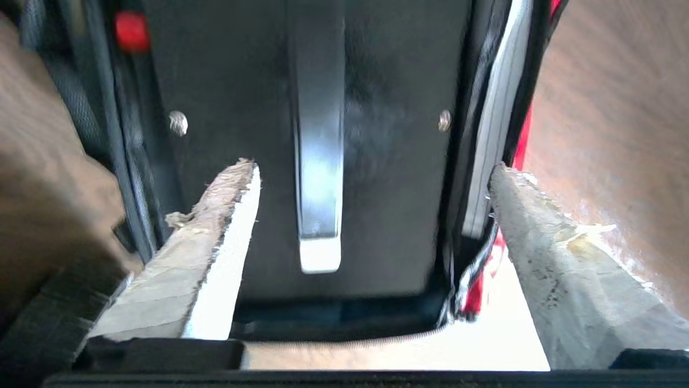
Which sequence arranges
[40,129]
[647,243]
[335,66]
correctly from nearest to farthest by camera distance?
[335,66]
[40,129]
[647,243]

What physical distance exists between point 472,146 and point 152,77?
17.5 centimetres

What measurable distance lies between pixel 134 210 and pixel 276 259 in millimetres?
88

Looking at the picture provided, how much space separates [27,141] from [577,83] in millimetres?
539

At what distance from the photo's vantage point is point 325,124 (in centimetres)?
17.7

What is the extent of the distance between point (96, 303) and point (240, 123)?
0.846ft

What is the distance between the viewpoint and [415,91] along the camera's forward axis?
190mm

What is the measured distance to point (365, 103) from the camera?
18.9cm

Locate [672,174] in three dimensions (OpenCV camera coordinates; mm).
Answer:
(393, -26, 406)

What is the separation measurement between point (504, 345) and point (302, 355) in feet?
0.956

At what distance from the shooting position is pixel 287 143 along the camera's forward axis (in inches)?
7.67

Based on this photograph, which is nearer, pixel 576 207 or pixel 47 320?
pixel 47 320

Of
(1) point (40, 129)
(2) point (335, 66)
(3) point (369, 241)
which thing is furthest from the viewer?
(1) point (40, 129)

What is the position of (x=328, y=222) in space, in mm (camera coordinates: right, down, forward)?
(-8, 15, 205)

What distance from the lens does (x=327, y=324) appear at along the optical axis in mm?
241

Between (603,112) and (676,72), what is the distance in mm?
79

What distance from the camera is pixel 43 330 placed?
0.926 ft

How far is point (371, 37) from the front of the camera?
0.176 m

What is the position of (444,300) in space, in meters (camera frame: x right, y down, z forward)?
(0.074, 0.075, 0.251)

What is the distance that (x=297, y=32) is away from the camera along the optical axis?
0.158 metres

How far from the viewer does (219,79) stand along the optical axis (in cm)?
17.7

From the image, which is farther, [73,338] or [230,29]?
[73,338]

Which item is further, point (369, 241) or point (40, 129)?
point (40, 129)
